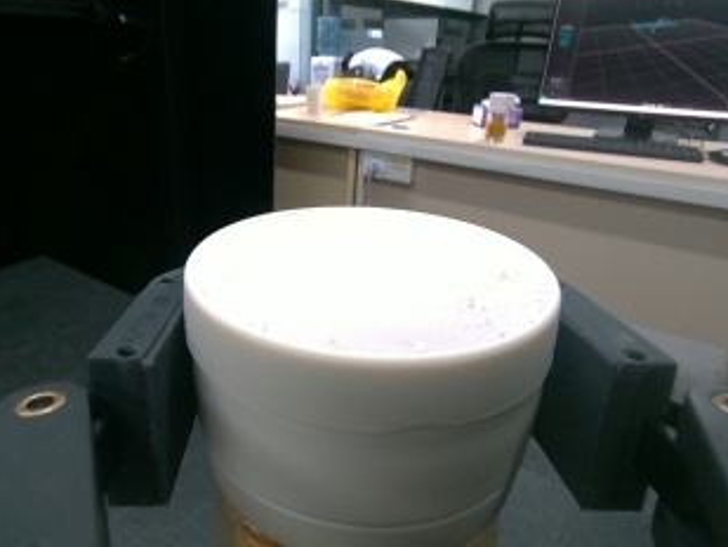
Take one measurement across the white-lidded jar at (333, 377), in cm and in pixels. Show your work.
Physical size ≈ 4.8 cm
Endpoints: (196, 377), (545, 377)
Size in the image = 545 − 196 = 349 px
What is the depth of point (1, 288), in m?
0.364
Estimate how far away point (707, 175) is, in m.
1.101
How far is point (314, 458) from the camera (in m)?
0.064
